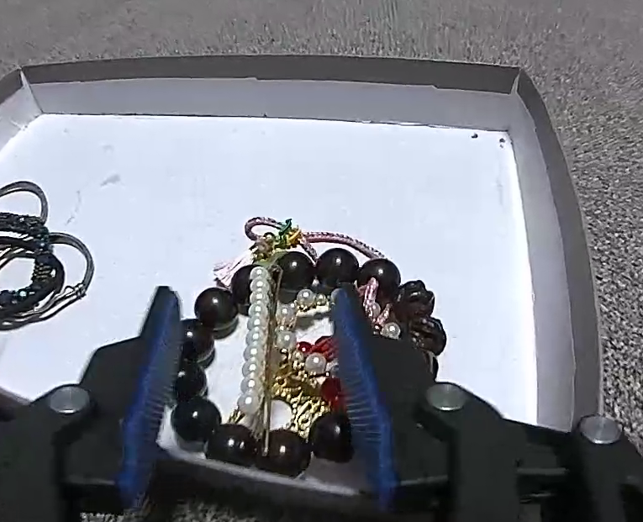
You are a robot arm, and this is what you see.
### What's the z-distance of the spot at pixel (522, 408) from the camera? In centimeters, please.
14.6 cm

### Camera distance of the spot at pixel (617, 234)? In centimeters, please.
19.6 cm

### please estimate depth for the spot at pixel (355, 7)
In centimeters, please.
37.3 cm

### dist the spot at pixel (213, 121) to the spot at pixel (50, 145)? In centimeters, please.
9.8 cm

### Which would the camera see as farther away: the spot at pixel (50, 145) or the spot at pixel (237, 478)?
the spot at pixel (50, 145)

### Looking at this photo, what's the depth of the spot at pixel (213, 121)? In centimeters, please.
26.1 cm

